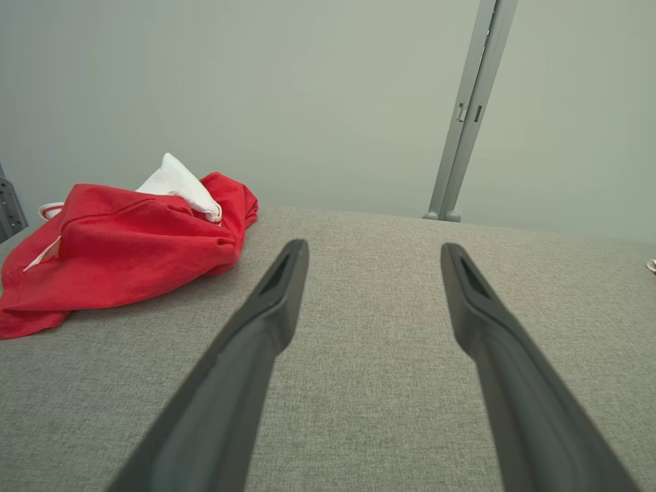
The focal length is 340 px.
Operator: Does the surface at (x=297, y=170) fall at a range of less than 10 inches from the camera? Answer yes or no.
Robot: No.
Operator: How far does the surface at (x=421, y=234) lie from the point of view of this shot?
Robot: 16.3 inches.
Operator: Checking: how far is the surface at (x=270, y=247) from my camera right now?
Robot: 14.1 inches.
